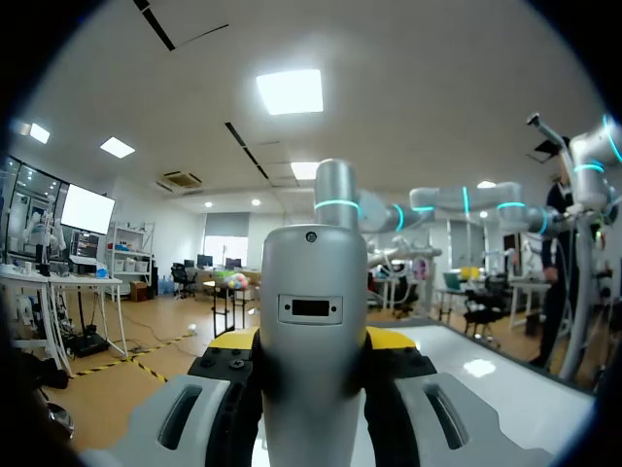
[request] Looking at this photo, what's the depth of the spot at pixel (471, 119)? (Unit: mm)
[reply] approx. 1593 millimetres
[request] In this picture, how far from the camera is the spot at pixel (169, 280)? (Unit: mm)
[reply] approx. 4211 millimetres
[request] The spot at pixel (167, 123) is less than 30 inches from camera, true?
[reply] no
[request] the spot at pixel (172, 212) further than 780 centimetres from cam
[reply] no
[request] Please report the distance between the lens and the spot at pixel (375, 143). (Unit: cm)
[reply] approx. 253.1 centimetres
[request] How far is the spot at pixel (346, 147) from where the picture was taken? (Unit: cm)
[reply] approx. 270.0 centimetres
